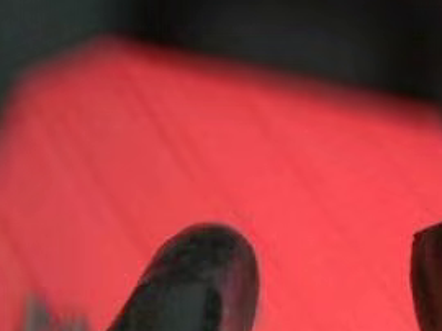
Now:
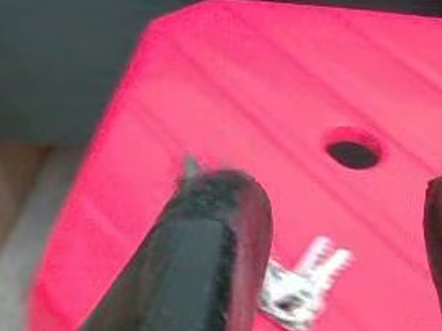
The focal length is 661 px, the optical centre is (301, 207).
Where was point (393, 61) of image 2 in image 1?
[296, 185]
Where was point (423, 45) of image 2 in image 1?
[334, 161]
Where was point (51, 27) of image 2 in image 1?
out of view
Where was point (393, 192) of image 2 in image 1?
out of view
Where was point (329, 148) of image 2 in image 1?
hidden
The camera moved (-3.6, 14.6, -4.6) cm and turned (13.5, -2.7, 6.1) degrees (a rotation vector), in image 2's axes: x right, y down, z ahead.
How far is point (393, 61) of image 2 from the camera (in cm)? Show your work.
Match in image 1: (296, 185)
Lens distortion: small
Without the rotation = (296, 185) rotated by (-13.5, 2.7, -6.1) degrees = (334, 341)
Parallax in y = 341 - 61 = 280 px
Pixels from centre = 341 - 207 = 134 px
Depth = (focal length * move down - pixels from centre * move ahead) / parallax = (661 * 14.6 - 134 * (-4.6)) / 280 = (9650.6 - (-616.4)) / 280 = 10267 / 280 = 36.7 cm
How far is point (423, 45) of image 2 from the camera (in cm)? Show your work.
Match in image 1: (334, 161)
Lens distortion: small
Without the rotation = (334, 161) rotated by (-13.5, 2.7, -6.1) degrees = (369, 313)
Parallax in y = 313 - 45 = 268 px
Pixels from centre = 313 - 207 = 106 px
Depth = (focal length * move down - pixels from centre * move ahead) / parallax = (661 * 14.6 - 106 * (-4.6)) / 268 = (9650.6 - (-487.6)) / 268 = 10138.2 / 268 = 37.8 cm
